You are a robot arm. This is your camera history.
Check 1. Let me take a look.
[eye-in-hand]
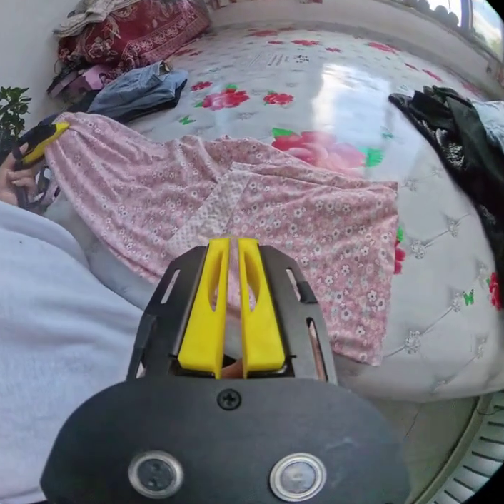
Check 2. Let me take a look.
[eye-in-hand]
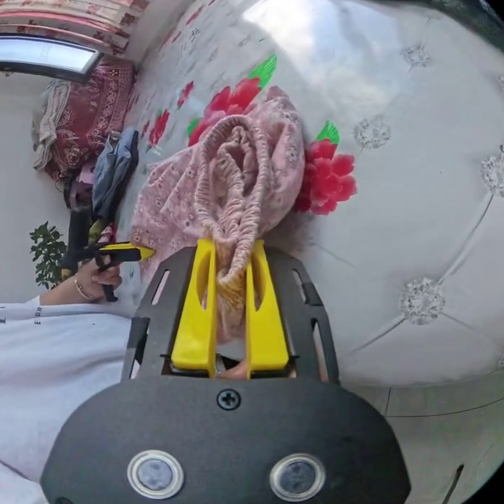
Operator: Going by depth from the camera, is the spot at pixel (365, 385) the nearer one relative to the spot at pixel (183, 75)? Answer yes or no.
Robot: Yes.
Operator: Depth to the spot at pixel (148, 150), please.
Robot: 55.2cm.
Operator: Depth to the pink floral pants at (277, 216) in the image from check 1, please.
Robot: 31.5cm.
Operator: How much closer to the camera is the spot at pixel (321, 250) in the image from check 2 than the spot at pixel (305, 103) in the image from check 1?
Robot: 26.4cm.
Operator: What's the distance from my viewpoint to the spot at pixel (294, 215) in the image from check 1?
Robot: 31.2cm.
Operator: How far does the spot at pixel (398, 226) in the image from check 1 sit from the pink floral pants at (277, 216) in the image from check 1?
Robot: 21.2cm.
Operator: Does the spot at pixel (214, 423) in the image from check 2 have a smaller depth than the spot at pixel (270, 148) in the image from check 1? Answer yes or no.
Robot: Yes.
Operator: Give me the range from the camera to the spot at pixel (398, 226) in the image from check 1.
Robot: 29.4cm.
